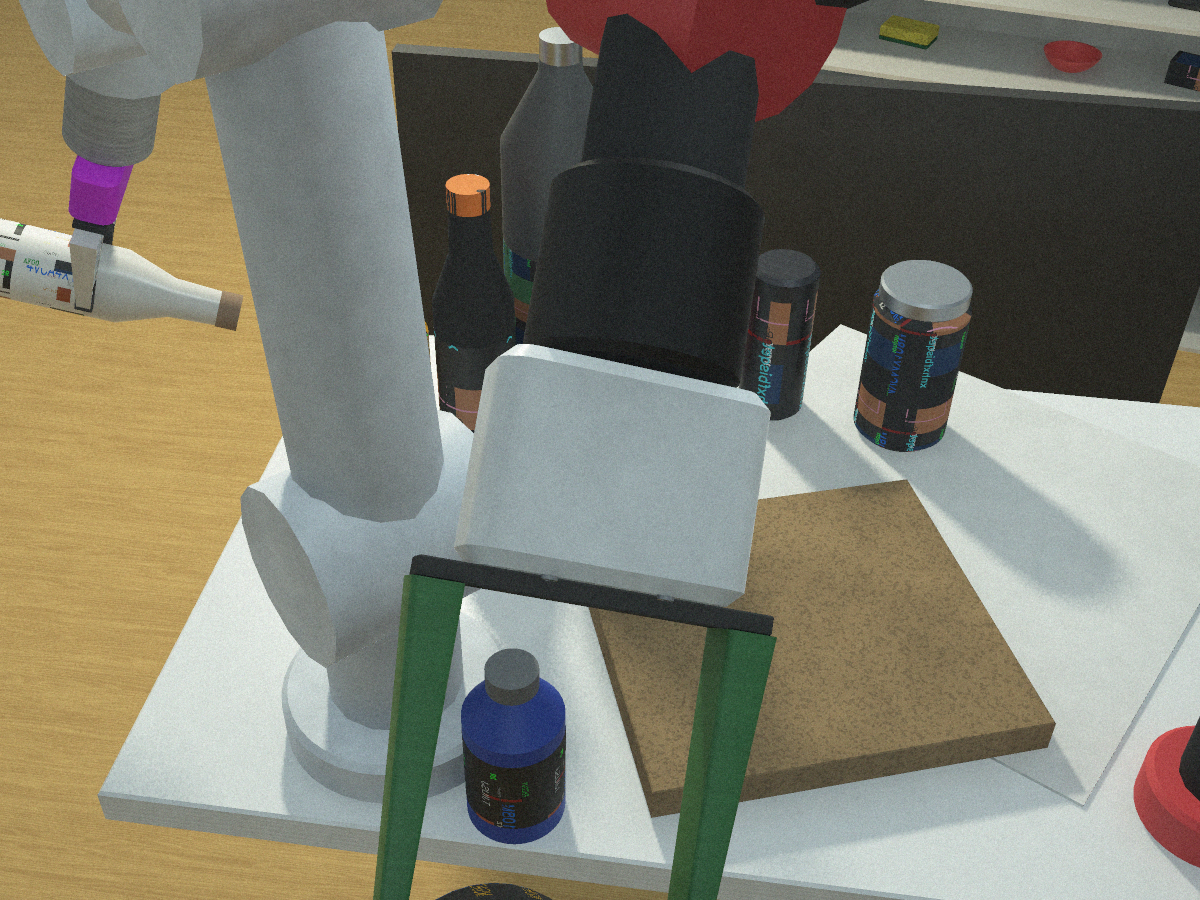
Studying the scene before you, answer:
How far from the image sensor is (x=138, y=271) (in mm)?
1074

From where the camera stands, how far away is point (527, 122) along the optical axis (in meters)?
0.952

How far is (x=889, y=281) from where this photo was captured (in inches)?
39.98

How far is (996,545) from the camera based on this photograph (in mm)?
997

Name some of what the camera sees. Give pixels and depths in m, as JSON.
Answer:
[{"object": "box", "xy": [842, 658], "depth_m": 0.875}]

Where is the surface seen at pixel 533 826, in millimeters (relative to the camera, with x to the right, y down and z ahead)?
(-38, 218, 787)

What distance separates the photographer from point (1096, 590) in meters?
0.962

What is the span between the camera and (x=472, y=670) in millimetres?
851

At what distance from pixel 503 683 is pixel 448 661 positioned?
367 millimetres

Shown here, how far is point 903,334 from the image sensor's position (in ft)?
3.306

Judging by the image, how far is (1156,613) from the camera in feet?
3.103

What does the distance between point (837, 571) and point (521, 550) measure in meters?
0.598

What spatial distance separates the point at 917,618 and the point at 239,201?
0.519 meters

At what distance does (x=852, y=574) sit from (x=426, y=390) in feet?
1.209

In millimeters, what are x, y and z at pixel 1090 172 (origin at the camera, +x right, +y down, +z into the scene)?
(471, -266, 1307)

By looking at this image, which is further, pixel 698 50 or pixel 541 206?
pixel 541 206

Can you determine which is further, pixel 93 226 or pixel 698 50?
pixel 93 226
